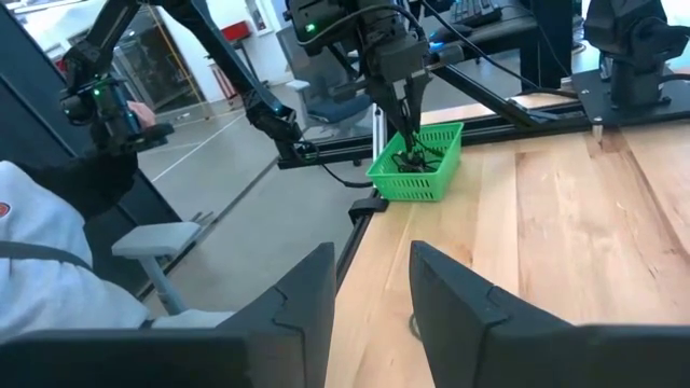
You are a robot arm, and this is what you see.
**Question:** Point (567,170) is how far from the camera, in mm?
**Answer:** It's 465 mm away.

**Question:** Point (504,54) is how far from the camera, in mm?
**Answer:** It's 997 mm away.

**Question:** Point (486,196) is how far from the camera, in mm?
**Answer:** It's 477 mm away.

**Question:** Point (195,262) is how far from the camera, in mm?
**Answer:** It's 2184 mm away.

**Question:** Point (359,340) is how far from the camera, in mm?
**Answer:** It's 355 mm away.

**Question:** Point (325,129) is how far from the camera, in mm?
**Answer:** It's 2867 mm away.

